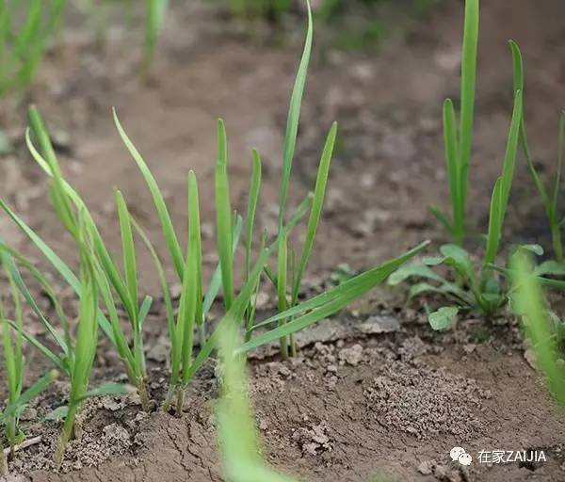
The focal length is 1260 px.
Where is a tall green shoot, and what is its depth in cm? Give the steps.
Location: (538, 182)
Edges: (515, 42), (562, 261)
Size in pixels = sqrt((562 - 515)^2 + (261 - 42)^2) = 224 px
Physical size ≈ 11.0 cm
Depth = focal length * physical size / size in pixels = 1260 * 11.0 / 224 = 61.9 cm
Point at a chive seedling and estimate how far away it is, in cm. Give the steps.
Location: (99, 262)
Edges: (31, 109), (147, 409)
Size in pixels = sqrt((147 - 31)^2 + (409 - 109)^2) = 322 px
Physical size ≈ 14.2 cm
Depth = focal length * physical size / size in pixels = 1260 * 14.2 / 322 = 55.6 cm
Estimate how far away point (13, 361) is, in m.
0.541
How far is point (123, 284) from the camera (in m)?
0.561
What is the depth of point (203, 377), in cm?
60.1
